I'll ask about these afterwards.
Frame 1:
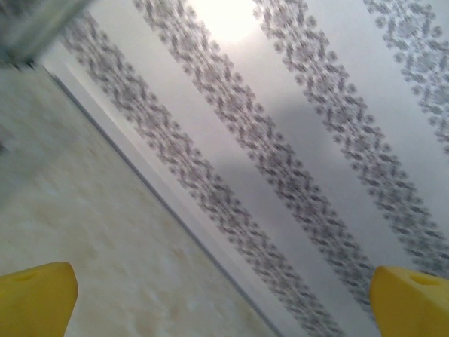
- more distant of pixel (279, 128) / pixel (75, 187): pixel (279, 128)
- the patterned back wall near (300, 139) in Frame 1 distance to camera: 20 inches
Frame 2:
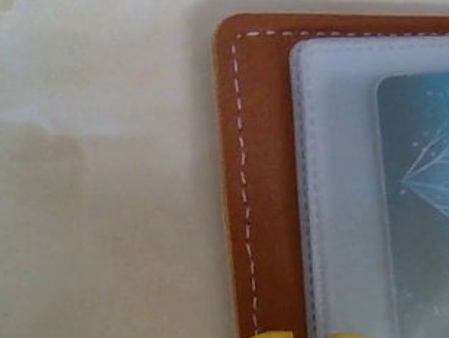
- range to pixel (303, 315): 4 inches
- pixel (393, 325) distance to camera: 4 inches
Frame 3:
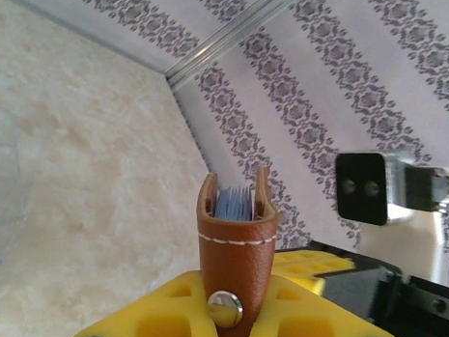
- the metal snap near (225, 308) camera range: 3 inches
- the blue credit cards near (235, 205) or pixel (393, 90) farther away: pixel (393, 90)
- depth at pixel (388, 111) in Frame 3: 28 inches
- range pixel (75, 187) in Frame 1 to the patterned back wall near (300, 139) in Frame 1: 14 inches
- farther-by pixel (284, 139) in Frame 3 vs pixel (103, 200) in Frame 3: 13 inches
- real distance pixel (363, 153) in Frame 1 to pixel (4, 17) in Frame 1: 23 inches
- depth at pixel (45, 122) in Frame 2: 4 inches
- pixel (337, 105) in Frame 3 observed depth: 30 inches
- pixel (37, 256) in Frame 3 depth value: 14 inches
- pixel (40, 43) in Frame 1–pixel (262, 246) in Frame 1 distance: 21 inches
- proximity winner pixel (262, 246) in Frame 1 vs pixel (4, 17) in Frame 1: pixel (4, 17) in Frame 1
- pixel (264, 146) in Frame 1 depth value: 20 inches
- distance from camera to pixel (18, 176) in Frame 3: 15 inches
